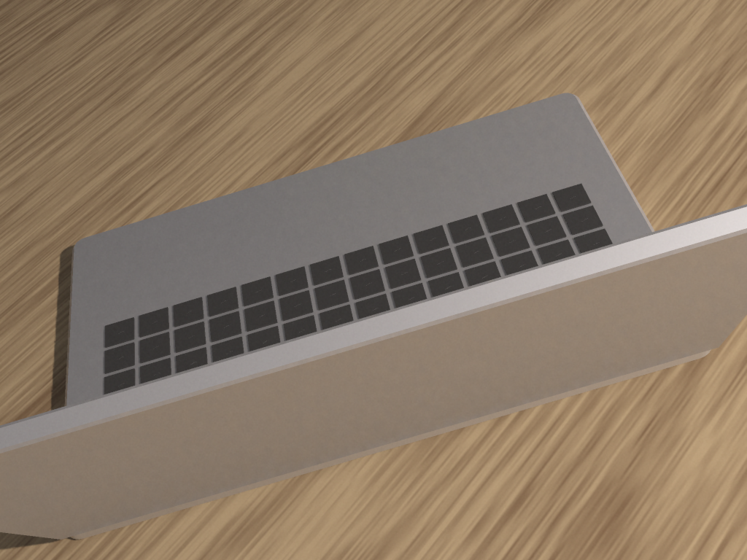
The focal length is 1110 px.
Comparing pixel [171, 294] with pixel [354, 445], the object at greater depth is pixel [171, 294].
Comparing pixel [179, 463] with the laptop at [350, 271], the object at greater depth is the laptop at [350, 271].
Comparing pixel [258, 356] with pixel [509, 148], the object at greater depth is pixel [509, 148].
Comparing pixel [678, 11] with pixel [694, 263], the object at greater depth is pixel [678, 11].
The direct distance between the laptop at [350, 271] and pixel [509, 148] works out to 0.119 metres.
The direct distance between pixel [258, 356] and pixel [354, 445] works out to 0.167 metres.
